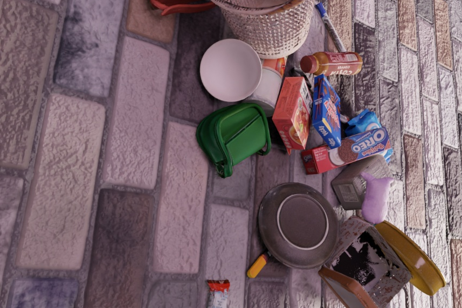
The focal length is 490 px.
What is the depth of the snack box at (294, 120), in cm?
102.1
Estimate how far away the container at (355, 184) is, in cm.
113.6
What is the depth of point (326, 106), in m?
1.060
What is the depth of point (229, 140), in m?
0.902
